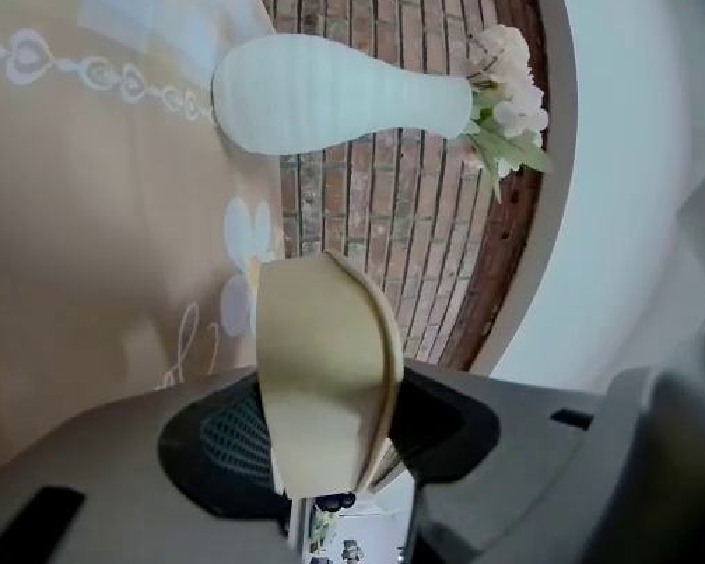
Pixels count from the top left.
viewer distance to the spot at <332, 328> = 0.07 meters
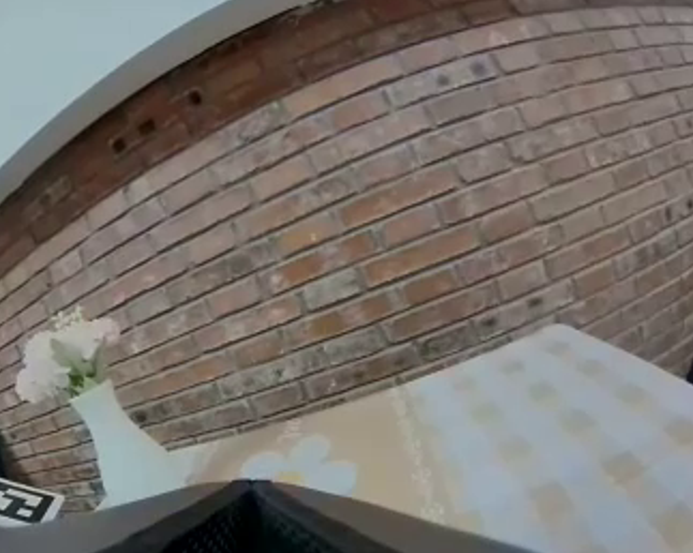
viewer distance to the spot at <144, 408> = 0.64 meters
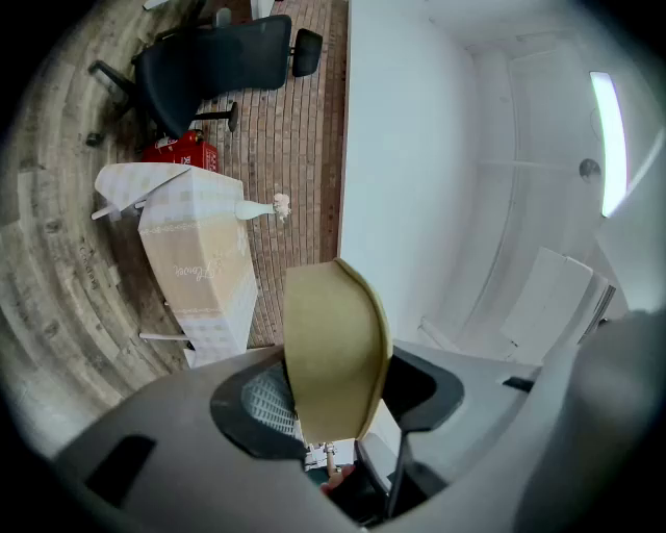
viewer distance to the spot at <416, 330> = 2.18 meters
